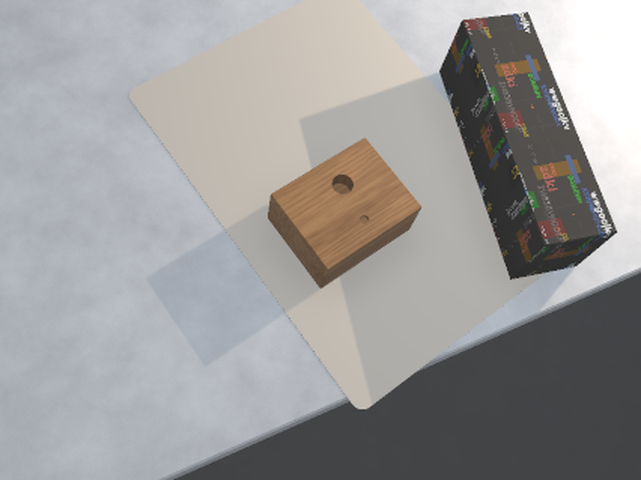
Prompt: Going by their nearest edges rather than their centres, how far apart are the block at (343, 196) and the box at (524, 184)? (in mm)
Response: 85

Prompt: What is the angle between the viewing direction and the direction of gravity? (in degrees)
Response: 23

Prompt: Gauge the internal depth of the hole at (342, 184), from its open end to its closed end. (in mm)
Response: 19

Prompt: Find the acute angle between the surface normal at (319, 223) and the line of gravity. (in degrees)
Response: 0

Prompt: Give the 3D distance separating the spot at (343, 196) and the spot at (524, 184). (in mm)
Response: 165

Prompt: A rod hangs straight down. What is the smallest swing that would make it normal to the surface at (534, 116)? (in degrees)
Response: 0

